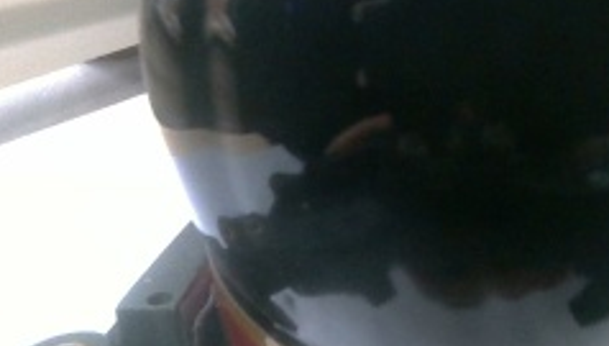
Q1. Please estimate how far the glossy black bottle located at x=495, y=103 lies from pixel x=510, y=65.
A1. 0.3 centimeters

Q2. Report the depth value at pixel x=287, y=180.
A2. 5.1 centimeters

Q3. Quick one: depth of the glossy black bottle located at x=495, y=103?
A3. 4.2 centimeters

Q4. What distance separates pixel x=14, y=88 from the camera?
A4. 150.0 centimeters

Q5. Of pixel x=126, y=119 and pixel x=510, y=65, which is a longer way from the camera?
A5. pixel x=126, y=119

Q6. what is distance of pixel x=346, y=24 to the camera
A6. 4.3 centimeters

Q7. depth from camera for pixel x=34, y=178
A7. 34.4 centimeters

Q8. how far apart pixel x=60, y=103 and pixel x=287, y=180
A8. 170.3 centimeters

